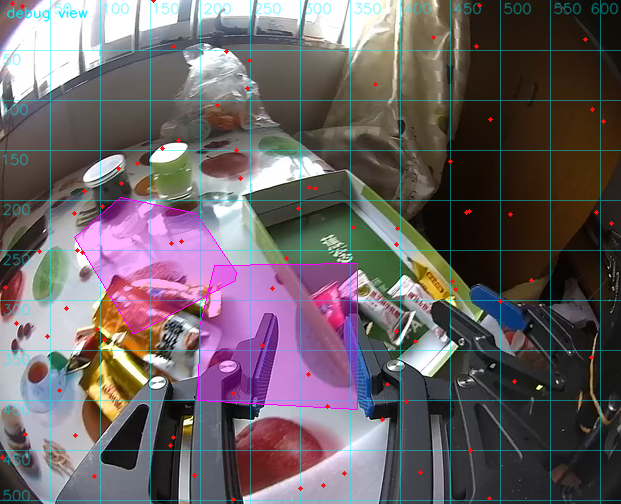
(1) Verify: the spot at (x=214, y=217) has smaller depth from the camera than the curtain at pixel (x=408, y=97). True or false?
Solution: True.
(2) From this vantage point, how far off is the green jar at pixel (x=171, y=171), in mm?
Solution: Approximately 246 millimeters.
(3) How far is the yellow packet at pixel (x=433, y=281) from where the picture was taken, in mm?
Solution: Approximately 214 millimeters.
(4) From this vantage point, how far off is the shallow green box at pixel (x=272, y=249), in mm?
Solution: Approximately 205 millimeters.
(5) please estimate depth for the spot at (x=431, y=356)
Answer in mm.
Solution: Approximately 190 millimeters.
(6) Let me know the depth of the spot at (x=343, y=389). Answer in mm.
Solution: Approximately 169 millimeters.
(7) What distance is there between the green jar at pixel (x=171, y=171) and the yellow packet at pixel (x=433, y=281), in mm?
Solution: Approximately 325 millimeters.
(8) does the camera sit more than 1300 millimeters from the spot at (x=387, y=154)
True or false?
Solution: False.
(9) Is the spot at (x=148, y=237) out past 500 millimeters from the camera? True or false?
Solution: False.
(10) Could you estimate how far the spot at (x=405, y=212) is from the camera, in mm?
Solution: Approximately 577 millimeters.
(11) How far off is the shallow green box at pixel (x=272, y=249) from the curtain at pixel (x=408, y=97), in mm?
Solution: Approximately 540 millimeters.
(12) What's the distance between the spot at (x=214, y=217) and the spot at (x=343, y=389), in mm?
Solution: Approximately 230 millimeters.
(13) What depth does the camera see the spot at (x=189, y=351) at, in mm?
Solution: Approximately 156 millimeters.
